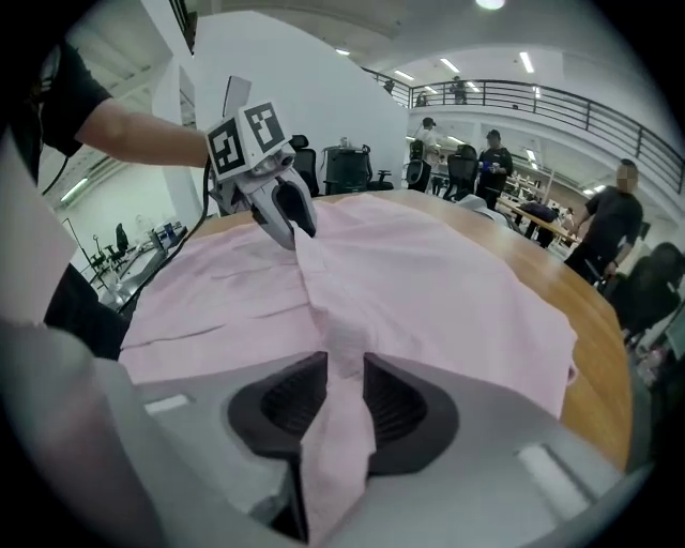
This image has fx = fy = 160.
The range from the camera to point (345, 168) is 204.3 cm.
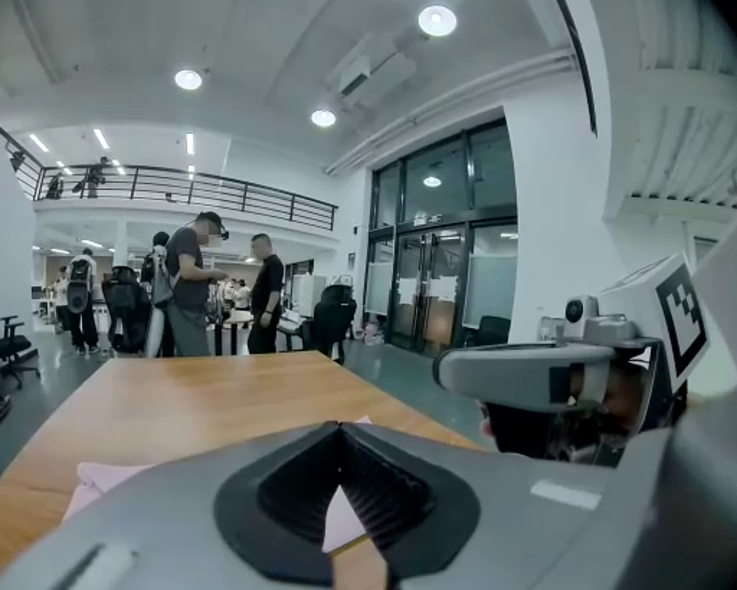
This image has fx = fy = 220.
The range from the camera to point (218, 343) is 187.1 cm.
